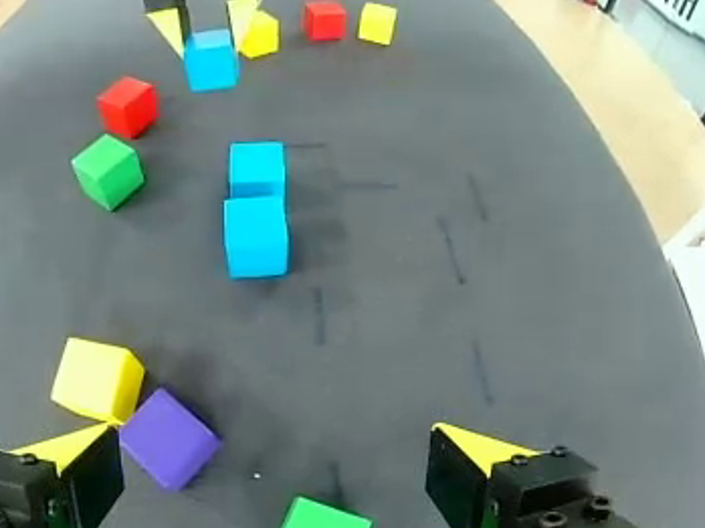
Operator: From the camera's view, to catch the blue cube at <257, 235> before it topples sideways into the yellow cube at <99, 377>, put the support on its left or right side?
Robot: left
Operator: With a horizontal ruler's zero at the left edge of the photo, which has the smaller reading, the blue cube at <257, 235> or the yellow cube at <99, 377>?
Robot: the yellow cube
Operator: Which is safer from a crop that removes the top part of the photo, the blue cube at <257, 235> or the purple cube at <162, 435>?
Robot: the purple cube
